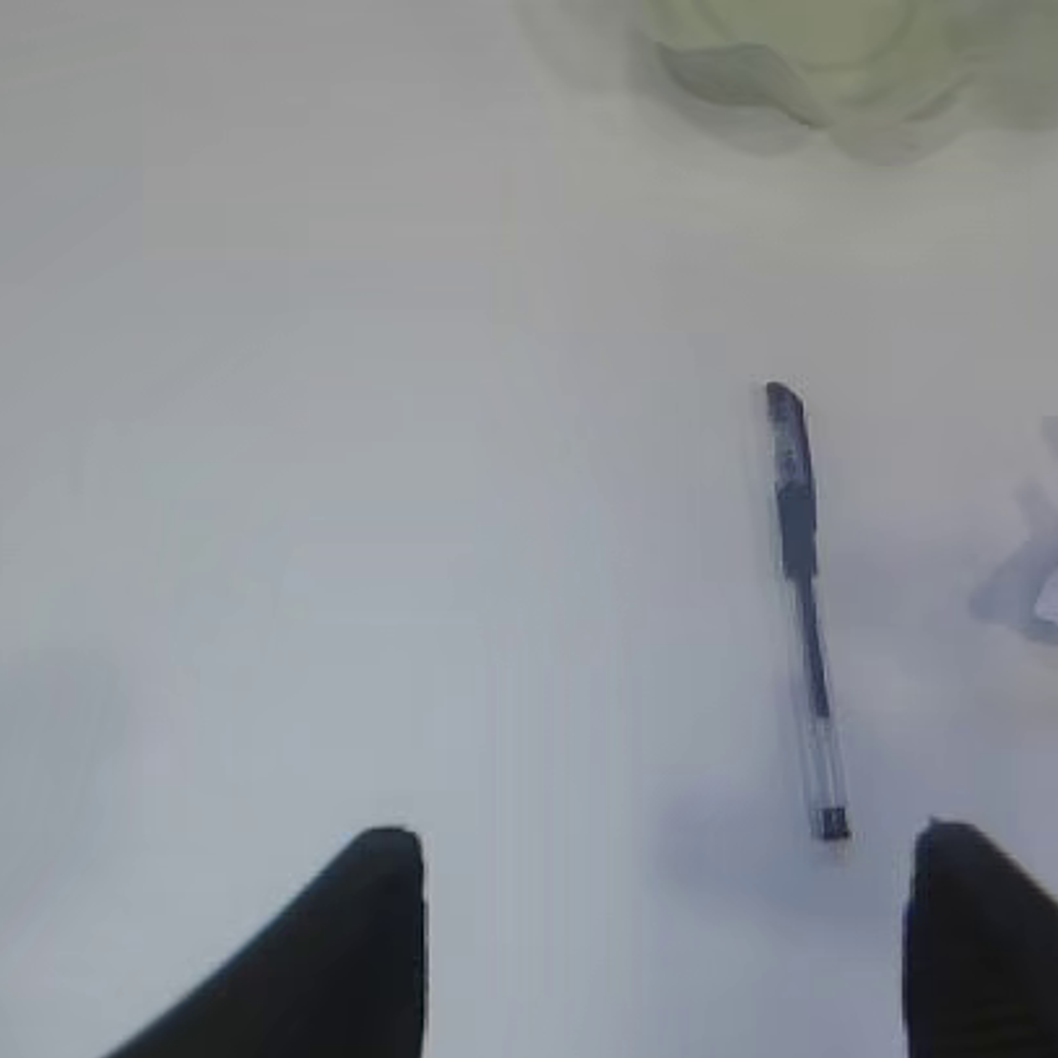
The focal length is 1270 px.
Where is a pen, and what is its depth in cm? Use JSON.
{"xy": [794, 474], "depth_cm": 41.5}
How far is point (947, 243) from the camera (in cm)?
47.0
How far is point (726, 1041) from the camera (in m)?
0.354
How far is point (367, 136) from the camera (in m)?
0.447
